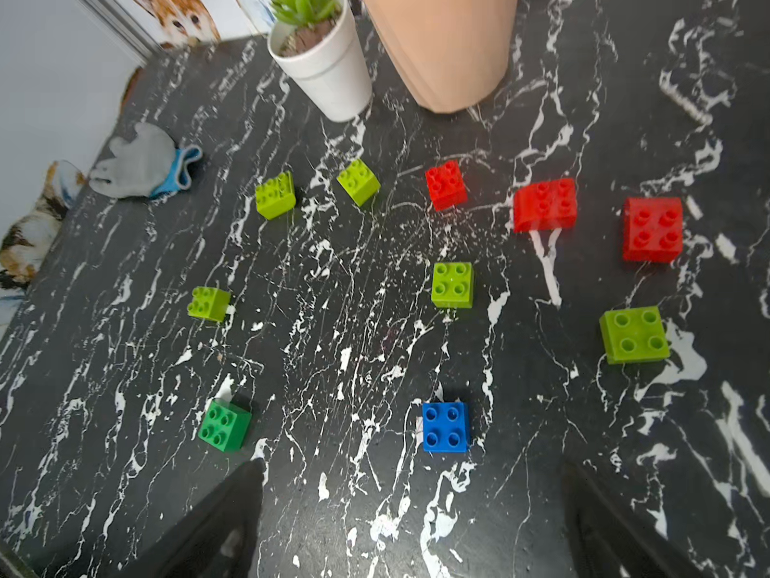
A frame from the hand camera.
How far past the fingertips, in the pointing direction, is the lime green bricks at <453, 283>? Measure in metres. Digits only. 0.179
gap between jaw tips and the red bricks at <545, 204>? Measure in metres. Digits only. 0.227
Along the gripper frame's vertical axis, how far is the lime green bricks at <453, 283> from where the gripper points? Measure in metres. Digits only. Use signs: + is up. -0.025
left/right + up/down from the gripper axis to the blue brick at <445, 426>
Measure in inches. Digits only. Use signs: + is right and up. [0.9, -3.9]
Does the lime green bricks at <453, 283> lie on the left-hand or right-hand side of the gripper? right
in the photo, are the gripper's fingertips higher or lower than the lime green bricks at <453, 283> lower
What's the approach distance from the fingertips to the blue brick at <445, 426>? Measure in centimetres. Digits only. 10.8
